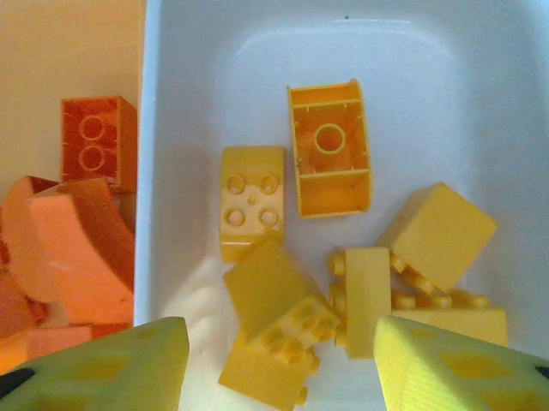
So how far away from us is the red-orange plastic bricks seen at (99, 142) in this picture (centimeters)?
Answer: 17.4 cm.
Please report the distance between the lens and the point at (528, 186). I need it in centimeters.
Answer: 14.1 cm.
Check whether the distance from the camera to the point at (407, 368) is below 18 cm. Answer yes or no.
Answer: Yes.
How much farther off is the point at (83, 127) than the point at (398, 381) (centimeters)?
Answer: 9.5 cm.
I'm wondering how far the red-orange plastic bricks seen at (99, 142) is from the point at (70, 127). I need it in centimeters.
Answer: 1.6 cm.
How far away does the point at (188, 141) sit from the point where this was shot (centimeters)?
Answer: 15.2 cm.
